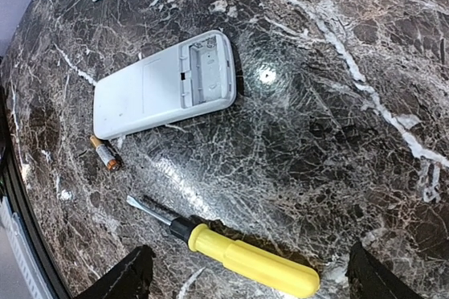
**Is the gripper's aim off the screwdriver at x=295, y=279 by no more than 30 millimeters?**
no

